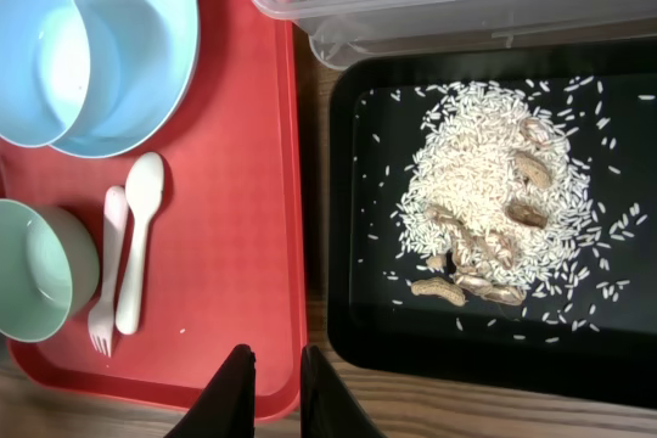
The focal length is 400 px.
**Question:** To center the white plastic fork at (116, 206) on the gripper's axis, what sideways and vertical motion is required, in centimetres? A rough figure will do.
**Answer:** left 13 centimetres and down 5 centimetres

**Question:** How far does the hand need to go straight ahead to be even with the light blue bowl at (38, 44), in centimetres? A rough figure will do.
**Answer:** ~28 centimetres

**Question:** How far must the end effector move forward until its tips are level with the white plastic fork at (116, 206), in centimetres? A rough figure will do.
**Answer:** ~22 centimetres

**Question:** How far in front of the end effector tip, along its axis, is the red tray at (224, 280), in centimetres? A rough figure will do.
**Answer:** ~19 centimetres

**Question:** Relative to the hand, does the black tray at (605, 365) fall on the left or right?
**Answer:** right

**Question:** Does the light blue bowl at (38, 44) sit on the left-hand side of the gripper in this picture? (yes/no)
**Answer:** yes

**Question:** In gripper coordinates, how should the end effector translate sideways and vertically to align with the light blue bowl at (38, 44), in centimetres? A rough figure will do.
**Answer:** left 20 centimetres and up 7 centimetres

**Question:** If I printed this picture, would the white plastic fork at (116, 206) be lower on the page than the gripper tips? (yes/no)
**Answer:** no

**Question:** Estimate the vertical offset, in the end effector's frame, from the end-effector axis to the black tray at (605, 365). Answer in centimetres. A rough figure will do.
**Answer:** down 11 centimetres

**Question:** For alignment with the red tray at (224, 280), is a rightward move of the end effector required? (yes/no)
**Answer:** no

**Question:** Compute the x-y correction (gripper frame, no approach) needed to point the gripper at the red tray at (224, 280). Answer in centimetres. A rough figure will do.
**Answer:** left 4 centimetres and down 10 centimetres

